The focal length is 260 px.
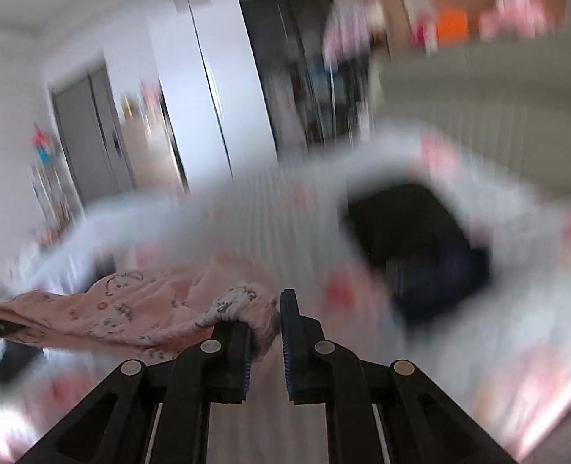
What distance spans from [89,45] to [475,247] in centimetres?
340.0

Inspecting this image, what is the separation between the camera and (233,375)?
0.067 m

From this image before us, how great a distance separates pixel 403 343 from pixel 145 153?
2.321 meters

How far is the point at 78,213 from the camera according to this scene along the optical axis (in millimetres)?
2330

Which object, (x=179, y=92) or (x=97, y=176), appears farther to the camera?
(x=97, y=176)

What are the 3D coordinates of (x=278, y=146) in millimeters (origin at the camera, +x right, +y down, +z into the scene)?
(-47, -696, 2056)

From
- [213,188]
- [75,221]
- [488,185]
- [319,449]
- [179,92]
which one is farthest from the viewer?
[75,221]

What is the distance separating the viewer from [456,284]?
366 mm

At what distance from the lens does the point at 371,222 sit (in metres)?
0.526

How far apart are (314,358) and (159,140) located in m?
2.303

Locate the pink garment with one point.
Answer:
(131, 309)

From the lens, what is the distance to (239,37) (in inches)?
62.63

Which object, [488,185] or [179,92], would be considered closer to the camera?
[488,185]

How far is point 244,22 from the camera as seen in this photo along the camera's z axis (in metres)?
1.535

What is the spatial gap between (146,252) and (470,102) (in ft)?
4.066

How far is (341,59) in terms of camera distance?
1784 millimetres

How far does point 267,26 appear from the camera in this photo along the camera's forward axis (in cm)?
161.0

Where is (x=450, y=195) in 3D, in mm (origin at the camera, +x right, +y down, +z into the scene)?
(429, -93, 574)
